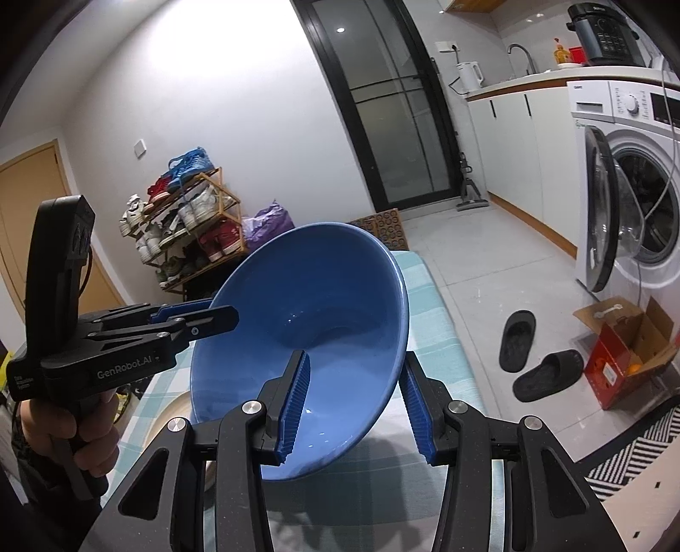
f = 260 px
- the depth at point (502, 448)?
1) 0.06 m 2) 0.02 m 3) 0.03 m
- 1) 0.06 m
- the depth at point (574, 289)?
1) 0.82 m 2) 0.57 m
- 1) 0.82 m
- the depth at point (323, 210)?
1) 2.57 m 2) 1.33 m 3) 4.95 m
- 2) 1.33 m
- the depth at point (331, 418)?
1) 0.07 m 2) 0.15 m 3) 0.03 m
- 2) 0.15 m
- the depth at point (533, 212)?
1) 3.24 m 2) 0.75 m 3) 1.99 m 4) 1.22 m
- 4) 1.22 m
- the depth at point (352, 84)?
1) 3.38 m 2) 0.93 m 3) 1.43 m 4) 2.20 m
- 3) 1.43 m
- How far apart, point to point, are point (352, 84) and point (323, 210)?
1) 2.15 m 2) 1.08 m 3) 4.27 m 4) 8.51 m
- 2) 1.08 m
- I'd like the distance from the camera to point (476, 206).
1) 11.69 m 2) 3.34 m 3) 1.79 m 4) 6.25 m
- 3) 1.79 m
